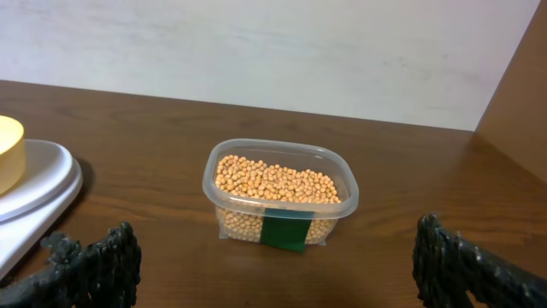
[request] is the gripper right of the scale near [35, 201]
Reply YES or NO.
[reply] YES
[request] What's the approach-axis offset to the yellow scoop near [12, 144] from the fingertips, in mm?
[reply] around 164 millimetres
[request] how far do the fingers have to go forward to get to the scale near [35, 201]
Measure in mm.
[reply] around 150 millimetres
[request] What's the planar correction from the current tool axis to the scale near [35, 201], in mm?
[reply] left by 230 millimetres / down by 83 millimetres
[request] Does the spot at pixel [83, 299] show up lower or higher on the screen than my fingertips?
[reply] lower
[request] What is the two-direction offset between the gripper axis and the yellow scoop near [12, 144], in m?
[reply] left by 0.243 metres / down by 0.028 metres
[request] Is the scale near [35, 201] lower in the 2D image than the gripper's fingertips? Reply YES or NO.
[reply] NO
